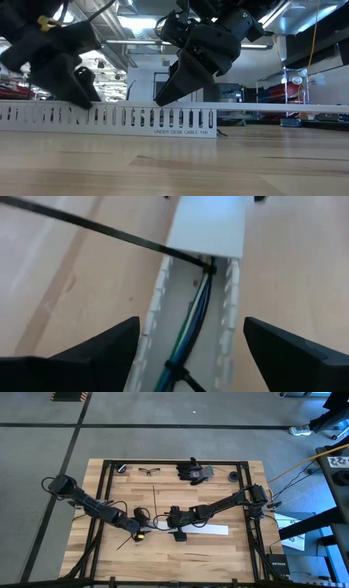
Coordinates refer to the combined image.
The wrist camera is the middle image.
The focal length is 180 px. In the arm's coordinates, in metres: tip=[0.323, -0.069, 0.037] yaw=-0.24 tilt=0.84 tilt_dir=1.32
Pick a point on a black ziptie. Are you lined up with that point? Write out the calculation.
Black ziptie: at (208, 267)
Going straight down, the gripper lands at: (187, 343)
Error right in the picture ≈ 0.021 m
Error up in the picture ≈ 0.068 m
Picture right, in the arm's axes = (cos(yaw), sin(yaw)) = (cos(-0.24), sin(-0.24)) = (0.971, -0.238)
Picture up, in the arm's axes = (-sin(yaw), cos(yaw)) = (0.238, 0.971)
Move = error right × picture right + error up × picture up = 0.021 × (0.971, -0.238) + 0.068 × (0.238, 0.971) = (0.037, 0.061) m
Target = tip + move = (0.323, -0.069) + (0.037, 0.061) = (0.360, -0.008) m
Distance to move = √(0.037² + 0.061²) = 0.071 m
Lined up (within 0.02 m)? 0.071 ≥ 0.02, so no
